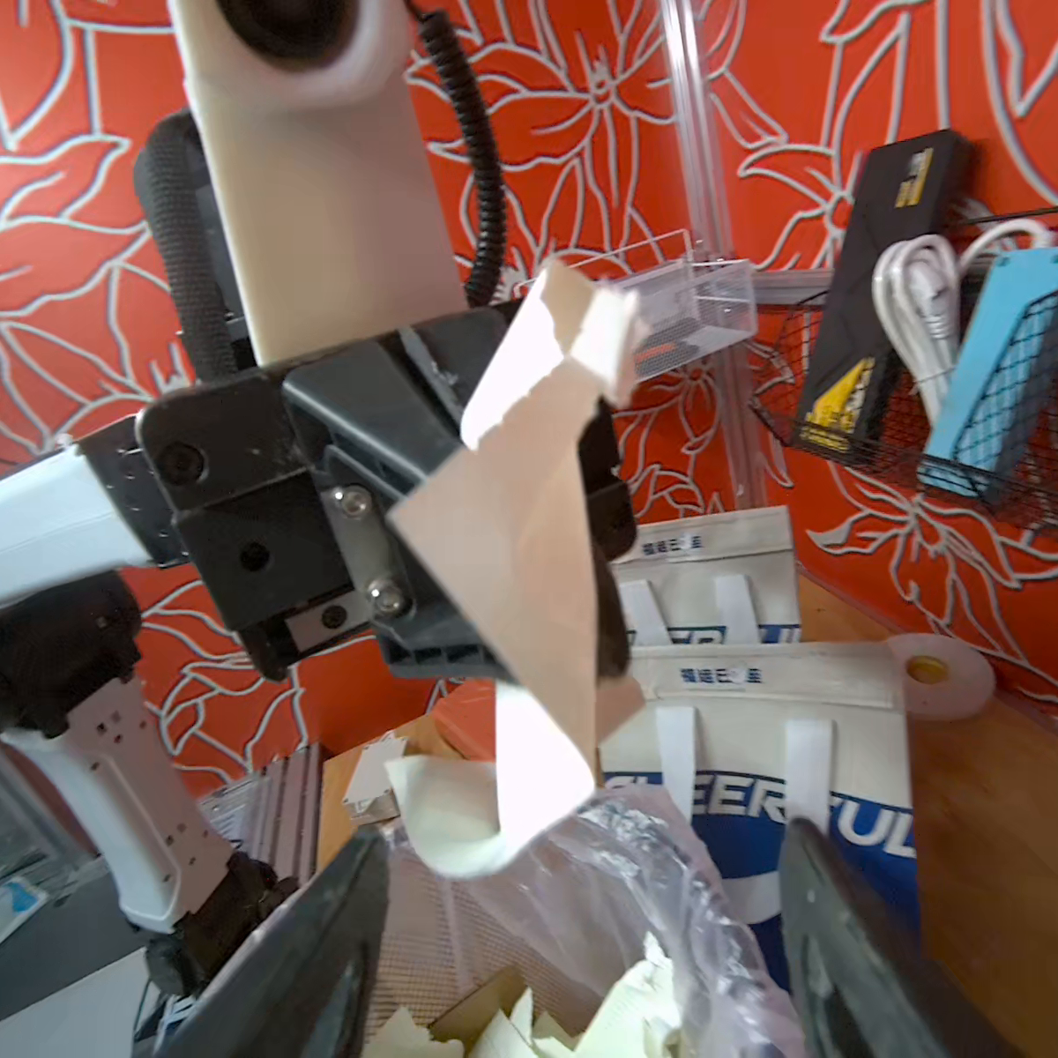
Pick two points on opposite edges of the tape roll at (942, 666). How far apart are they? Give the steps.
Actual size ≈ 9.9 cm
Edge pixels: (934, 634), (957, 719)
Size in the image = √((957 − 934)² + (719 − 634)²) = 88 px
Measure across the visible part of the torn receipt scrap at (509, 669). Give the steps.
Actual size ≈ 7.6 cm
Edge pixels: (504, 864), (520, 308)
Size in the image = √((520 − 504)² + (864 − 308)²) = 556 px
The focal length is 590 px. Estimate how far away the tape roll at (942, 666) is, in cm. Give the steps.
Distance = focal length × actual size / size in the image = 590 × 9.9 / 88 = 66.4 cm
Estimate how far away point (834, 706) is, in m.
0.346
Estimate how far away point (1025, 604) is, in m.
0.578
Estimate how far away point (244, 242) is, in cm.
11.7
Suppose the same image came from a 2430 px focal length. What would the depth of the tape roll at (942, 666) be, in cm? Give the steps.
Distance = focal length × actual size / size in the image = 2430 × 9.9 / 88 = 273.4 cm
